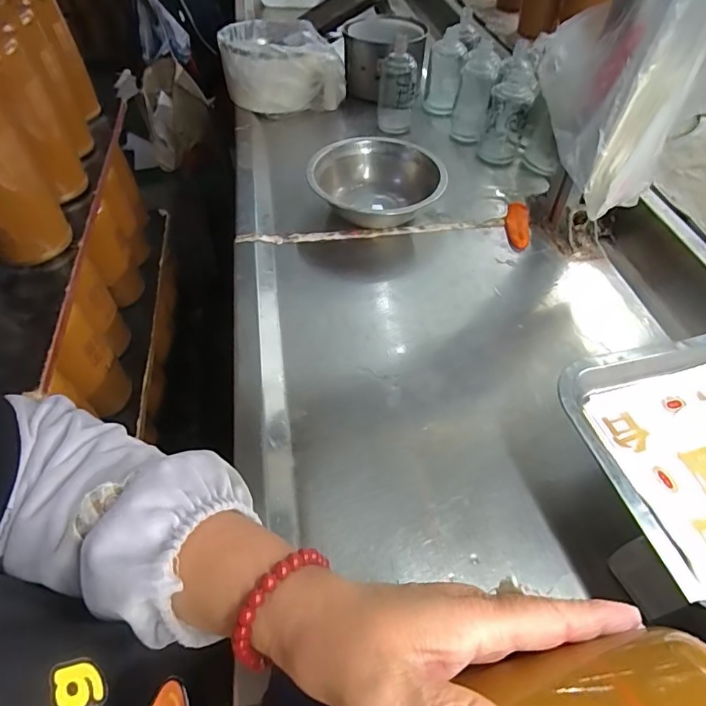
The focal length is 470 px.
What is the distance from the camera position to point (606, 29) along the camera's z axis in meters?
0.385

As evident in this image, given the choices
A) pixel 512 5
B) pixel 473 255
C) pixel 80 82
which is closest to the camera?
pixel 473 255

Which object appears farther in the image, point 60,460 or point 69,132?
point 69,132

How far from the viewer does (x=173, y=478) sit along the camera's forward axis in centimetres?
24.4

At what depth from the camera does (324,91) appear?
2.399ft

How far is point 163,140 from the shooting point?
3.831 ft

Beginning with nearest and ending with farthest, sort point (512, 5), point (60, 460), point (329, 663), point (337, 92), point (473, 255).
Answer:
point (329, 663), point (60, 460), point (473, 255), point (337, 92), point (512, 5)

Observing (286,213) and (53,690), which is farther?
(286,213)

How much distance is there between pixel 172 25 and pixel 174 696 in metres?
1.206

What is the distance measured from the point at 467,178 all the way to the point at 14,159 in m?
0.538

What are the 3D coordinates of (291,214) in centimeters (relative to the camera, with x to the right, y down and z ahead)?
(-7.7, -17.5, 59.4)

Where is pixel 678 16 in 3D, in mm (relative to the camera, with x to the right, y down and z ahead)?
(229, -237, 332)

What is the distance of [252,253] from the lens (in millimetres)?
523

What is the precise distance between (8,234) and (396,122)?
54.6 centimetres

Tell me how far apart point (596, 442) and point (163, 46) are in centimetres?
120.2

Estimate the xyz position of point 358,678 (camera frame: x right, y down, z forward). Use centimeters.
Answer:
(0.2, 11.5, 16.7)

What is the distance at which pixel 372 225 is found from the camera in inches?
22.20

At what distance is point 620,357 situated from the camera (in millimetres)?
357

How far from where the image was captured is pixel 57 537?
0.811 feet

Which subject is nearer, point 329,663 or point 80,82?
point 329,663

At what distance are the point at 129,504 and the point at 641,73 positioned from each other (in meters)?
0.451

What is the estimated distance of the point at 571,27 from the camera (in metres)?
0.414

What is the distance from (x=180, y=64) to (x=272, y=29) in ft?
1.389
